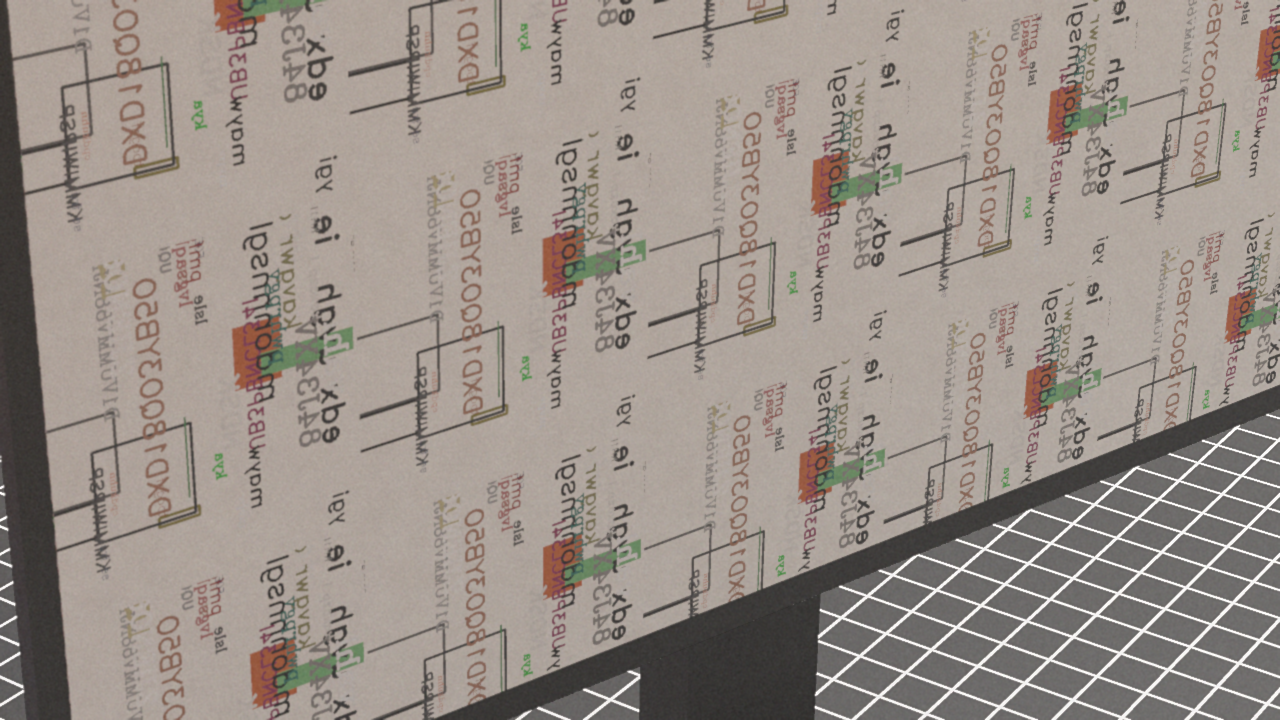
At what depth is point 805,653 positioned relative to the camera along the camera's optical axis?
92.9cm

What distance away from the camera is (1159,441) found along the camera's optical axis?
0.991m

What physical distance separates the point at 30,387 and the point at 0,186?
0.178 feet

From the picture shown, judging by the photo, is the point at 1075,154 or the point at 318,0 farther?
the point at 1075,154

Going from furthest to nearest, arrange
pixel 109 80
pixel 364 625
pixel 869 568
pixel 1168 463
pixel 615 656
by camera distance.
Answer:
1. pixel 1168 463
2. pixel 869 568
3. pixel 615 656
4. pixel 364 625
5. pixel 109 80

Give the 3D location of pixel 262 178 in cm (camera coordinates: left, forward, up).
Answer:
(9.6, 71.4, 4.6)

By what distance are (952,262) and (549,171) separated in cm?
17.1

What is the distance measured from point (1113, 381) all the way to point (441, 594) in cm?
27.5

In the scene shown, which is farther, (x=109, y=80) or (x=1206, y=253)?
(x=1206, y=253)

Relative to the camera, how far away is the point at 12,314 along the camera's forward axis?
2.242 feet

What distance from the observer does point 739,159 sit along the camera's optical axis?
2.671ft

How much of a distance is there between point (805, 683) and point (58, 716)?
0.941ft

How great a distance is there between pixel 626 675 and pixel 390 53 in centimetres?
44.5

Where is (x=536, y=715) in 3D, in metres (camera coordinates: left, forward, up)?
(0.040, 1.089, -0.137)

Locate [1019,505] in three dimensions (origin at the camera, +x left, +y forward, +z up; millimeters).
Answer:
(-129, 955, -49)

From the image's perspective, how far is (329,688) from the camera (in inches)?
31.14

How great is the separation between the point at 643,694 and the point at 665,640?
0.057m

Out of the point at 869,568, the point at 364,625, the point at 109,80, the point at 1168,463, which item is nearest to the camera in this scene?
the point at 109,80

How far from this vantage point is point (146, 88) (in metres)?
0.683

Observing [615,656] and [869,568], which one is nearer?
[615,656]

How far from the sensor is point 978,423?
0.925m

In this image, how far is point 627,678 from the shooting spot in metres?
1.114

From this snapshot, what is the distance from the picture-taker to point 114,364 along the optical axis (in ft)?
2.318
